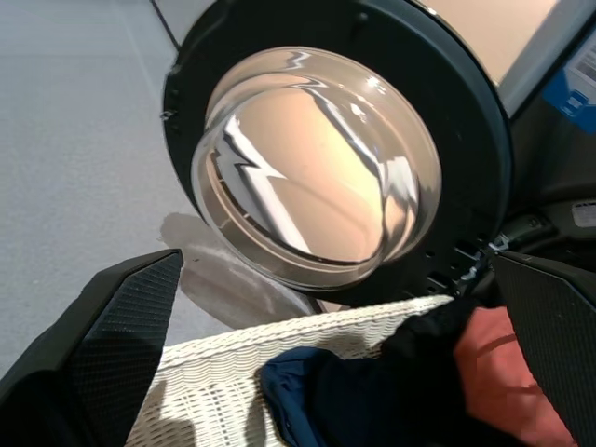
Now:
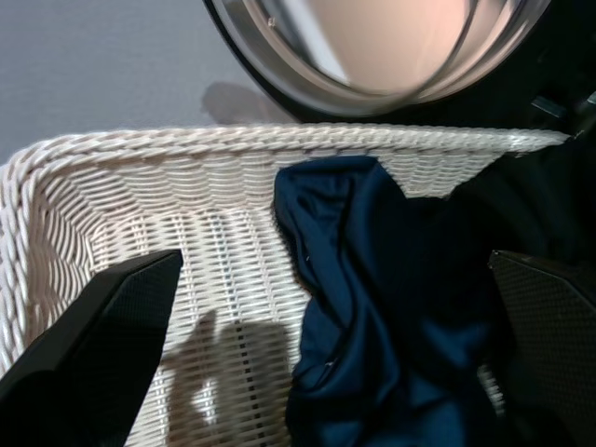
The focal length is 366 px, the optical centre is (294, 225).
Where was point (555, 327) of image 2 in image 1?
on the gripper
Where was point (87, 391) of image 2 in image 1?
on the gripper
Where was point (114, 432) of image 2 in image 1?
on the gripper
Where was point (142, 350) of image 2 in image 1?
on the gripper
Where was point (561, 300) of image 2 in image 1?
on the gripper
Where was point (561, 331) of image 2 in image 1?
on the gripper
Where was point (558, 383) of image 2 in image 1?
on the gripper
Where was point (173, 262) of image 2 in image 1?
on the gripper
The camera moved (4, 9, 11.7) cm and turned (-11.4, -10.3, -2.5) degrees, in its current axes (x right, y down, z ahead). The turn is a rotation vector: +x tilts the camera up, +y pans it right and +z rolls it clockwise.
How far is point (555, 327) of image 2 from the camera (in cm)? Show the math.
In image 1: it moves with the camera, so can't triangulate
Depth by eye ~ 8.0 cm
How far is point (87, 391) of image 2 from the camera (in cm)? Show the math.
In image 1: it moves with the camera, so can't triangulate
Depth by eye ~ 6.6 cm
